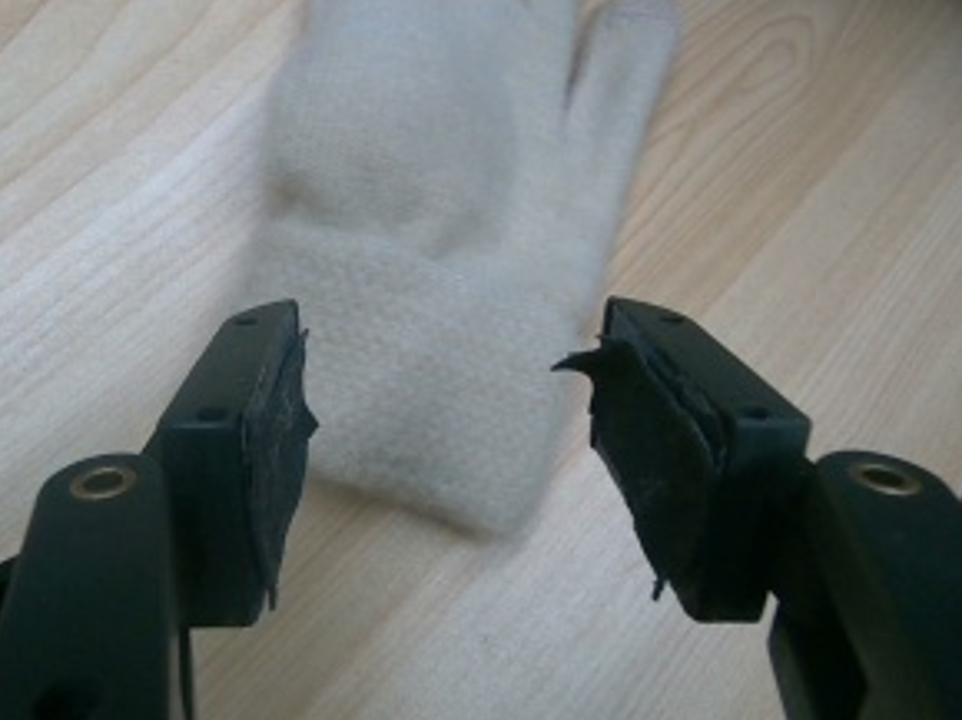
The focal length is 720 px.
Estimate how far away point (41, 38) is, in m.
0.17
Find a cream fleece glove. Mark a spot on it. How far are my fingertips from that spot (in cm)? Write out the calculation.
Where the fingertips would meet: at (470, 412), depth ≈ 11.2 cm
Cream fleece glove: at (456, 127), depth ≈ 16.8 cm
Ahead = object depth − fingertip depth = 16.8 − 11.2 = 5.6 cm
Right of the fingertips ≈ 0.2 cm
Down from the fingertips ≈ -6.3 cm
Distance = √(ahead² + right² + down²) = √(5.6² + 0.2² + (-6.3)²) = 8.4 cm
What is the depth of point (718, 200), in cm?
19.9
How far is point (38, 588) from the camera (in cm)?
6.0
